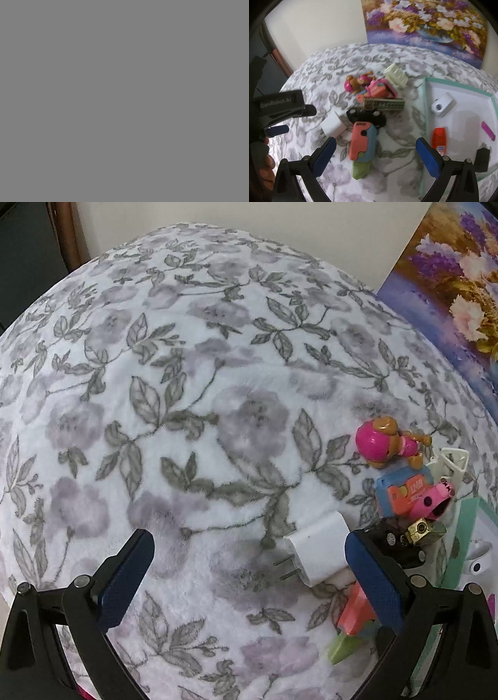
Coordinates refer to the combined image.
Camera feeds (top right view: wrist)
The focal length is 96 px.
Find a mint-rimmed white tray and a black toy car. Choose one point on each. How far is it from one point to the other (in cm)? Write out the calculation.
Mint-rimmed white tray: pixel (426, 109), depth ≈ 16.1 cm
Black toy car: pixel (367, 116), depth ≈ 15.9 cm
Gap across the image ≈ 10.9 cm
Depth gap = 16.1 − 15.9 = 0.2 cm
Distance = √(gap across the image² + depth gap²) = √(10.9² + 0.2²) = 10.9 cm
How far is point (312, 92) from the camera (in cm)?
26.2
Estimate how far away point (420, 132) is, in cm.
15.7
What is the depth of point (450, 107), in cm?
16.4
